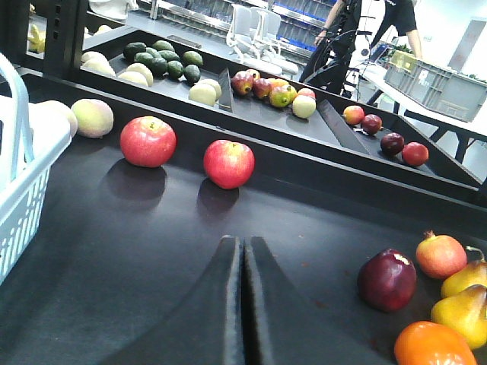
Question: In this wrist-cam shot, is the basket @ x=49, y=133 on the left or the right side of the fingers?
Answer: left

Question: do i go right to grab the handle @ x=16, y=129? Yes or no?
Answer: no

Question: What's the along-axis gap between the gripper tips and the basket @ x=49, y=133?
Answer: approximately 281mm

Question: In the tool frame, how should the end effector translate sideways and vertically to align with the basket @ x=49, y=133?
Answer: left by 196mm, then down by 35mm

